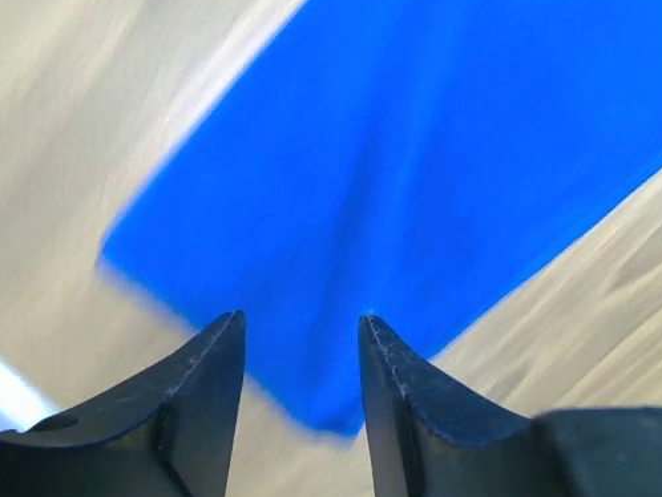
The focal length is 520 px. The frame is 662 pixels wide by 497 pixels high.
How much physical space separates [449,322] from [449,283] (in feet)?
0.06

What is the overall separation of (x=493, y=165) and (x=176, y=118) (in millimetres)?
136

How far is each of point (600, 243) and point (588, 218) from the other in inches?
0.51

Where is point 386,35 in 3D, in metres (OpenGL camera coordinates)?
(0.022, 0.085, -0.209)

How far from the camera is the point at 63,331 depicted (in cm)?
24.8

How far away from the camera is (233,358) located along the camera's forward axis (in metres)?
0.13

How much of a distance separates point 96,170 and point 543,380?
0.23 m

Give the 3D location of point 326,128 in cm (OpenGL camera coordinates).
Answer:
(-0.2, 5.0, -21.9)

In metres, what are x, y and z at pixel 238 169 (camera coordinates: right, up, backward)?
(-0.040, 0.034, -0.225)

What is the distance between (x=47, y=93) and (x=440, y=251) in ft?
0.60

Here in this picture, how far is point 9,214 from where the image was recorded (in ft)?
0.77

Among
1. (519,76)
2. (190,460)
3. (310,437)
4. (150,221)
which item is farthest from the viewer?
(310,437)

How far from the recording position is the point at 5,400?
0.27 meters

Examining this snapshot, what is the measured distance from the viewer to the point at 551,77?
8.28 inches

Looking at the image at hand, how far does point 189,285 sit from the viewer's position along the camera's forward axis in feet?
0.78

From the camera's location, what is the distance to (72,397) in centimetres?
25.7

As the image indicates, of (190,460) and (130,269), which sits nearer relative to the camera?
(190,460)

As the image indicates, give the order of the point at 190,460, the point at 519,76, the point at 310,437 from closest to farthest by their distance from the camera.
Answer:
the point at 190,460
the point at 519,76
the point at 310,437

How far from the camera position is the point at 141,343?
24.8 cm

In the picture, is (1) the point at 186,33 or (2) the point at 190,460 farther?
(1) the point at 186,33

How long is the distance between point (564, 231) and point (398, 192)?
74 mm

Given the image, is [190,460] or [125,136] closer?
[190,460]

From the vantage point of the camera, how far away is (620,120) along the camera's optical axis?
0.21m
